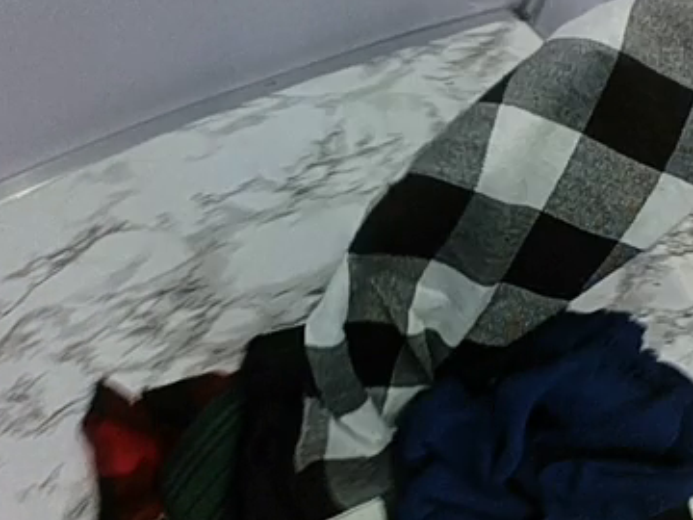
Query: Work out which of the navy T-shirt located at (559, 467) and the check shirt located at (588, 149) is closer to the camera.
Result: The check shirt
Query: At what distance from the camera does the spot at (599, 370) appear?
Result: 31.0cm
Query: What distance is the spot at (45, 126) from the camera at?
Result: 47.4cm
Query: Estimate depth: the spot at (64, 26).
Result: 41.4cm
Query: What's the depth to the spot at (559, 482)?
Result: 31.8cm
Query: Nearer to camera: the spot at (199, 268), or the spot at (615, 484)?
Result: The spot at (615, 484)
